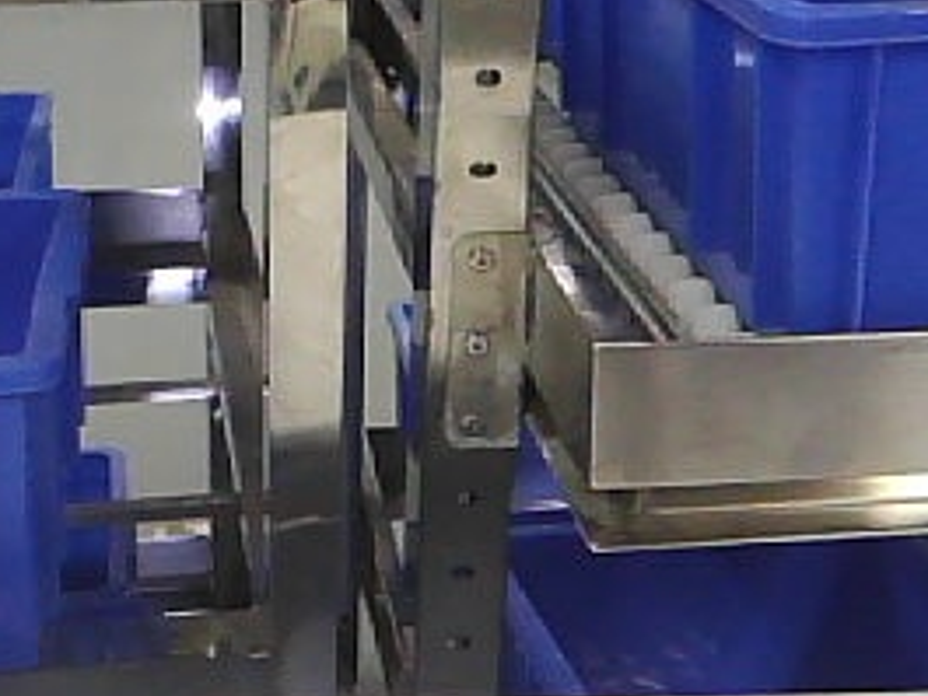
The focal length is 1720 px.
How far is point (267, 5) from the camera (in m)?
0.770
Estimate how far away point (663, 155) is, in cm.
95.3
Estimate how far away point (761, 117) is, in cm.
76.3
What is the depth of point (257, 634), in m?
0.940
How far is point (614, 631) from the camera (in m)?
1.393
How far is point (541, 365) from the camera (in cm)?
89.5
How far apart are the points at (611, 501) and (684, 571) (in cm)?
60.5
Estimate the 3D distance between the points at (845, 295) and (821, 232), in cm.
3.2
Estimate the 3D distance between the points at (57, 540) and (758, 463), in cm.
36.4
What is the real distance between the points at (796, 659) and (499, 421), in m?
0.647
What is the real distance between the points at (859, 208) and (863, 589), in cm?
77.4
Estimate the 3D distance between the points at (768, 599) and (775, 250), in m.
0.726
